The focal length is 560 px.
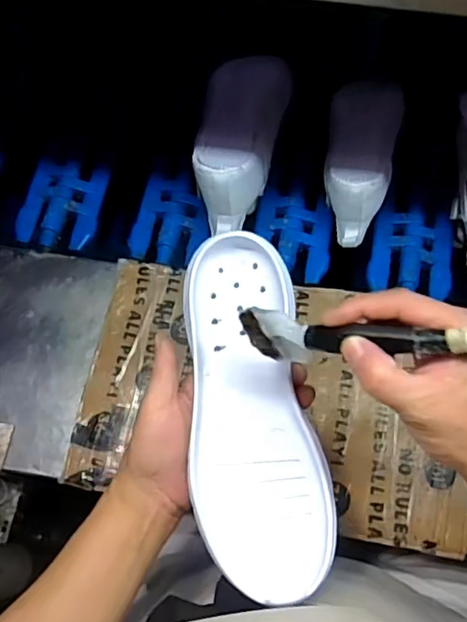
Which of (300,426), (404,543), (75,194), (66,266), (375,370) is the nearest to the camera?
(375,370)

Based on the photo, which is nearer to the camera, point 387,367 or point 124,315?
point 387,367

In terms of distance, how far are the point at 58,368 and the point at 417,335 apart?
40.3 centimetres

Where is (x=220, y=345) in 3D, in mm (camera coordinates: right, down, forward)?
(-10, 27, 441)

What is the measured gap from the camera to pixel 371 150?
23.77 inches

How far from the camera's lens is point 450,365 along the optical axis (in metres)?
0.30

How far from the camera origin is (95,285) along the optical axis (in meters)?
0.62

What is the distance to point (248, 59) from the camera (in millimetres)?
704

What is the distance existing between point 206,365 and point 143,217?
31.4 cm

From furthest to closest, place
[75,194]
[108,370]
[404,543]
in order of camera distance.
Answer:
[75,194]
[108,370]
[404,543]

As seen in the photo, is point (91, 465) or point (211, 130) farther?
point (211, 130)

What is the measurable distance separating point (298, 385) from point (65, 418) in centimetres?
26.5

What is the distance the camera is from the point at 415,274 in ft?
2.08

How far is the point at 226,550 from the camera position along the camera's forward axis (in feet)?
1.24

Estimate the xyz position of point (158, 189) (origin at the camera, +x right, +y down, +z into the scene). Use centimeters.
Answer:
(-9.1, -14.7, 70.6)

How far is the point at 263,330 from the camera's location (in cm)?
36.1

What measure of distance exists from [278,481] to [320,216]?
0.36m

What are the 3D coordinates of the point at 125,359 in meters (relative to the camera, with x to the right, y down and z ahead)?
(-0.111, 0.050, 0.581)

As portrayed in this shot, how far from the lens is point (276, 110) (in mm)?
688

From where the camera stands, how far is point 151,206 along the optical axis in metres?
0.70

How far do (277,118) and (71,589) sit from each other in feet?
1.80

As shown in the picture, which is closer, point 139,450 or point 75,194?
point 139,450

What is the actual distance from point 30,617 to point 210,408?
19.1 centimetres
